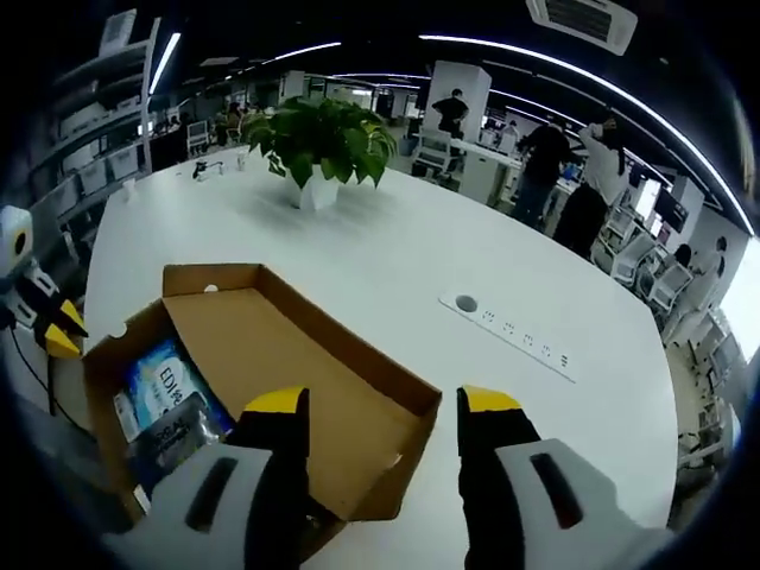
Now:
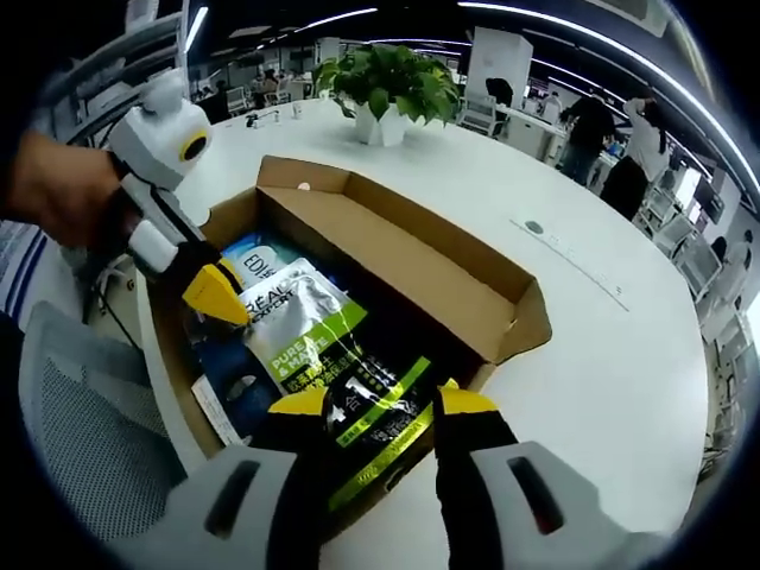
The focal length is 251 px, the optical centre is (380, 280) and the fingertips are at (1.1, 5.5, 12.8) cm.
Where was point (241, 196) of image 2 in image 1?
[149, 309]
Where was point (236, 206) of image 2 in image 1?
[146, 318]
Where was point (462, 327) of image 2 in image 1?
[329, 470]
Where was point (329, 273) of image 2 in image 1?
[216, 409]
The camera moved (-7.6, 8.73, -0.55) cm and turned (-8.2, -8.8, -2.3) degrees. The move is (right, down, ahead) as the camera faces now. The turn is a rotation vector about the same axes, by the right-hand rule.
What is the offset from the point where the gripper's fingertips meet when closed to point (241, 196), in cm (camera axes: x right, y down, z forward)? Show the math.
Match in image 1: (149, 309)
Lens distortion: too large to triangulate
Depth ≈ 24.3 cm
Right of the camera ≈ -15.9 cm
Down from the camera ≈ -9.6 cm
Offset = (right, down, depth) - fingertips = (-15.9, -9.6, 24.3) - (1.1, 5.5, 12.8) = (-17.0, -15.1, 11.5) cm
Between the fingers? no
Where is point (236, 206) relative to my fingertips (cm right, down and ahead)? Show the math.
Match in image 1: (146, 318)
Lens distortion: too large to triangulate
Depth ≈ 24.4 cm
Right of the camera ≈ -16.5 cm
Down from the camera ≈ -8.6 cm
Offset = (right, down, depth) - fingertips = (-16.5, -8.6, 24.4) - (1.1, 5.5, 12.8) = (-17.6, -14.1, 11.6) cm
Between the fingers? no
